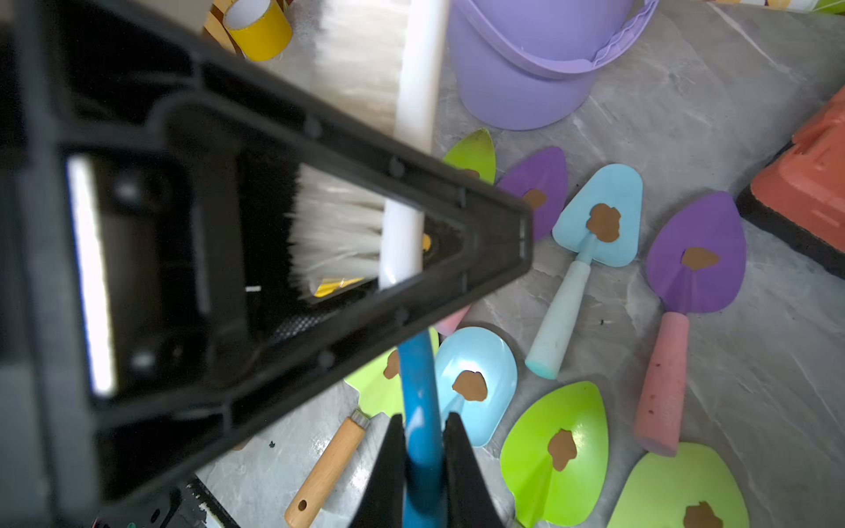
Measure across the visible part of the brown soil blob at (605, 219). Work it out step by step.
True size ≈ 3.1 cm
Edges: (599, 240), (610, 207)
Size in pixels = √((610 − 599)² + (240 − 207)²) = 35 px
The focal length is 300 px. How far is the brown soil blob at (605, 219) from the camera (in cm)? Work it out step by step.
Distance = focal length × true size ÷ size in pixels = 300 × 3.1 ÷ 35 = 26.6 cm
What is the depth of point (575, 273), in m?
0.266
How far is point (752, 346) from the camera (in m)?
0.235
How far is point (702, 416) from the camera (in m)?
0.228
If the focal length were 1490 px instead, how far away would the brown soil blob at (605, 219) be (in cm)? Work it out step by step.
Distance = focal length × true size ÷ size in pixels = 1490 × 3.1 ÷ 35 = 132.0 cm
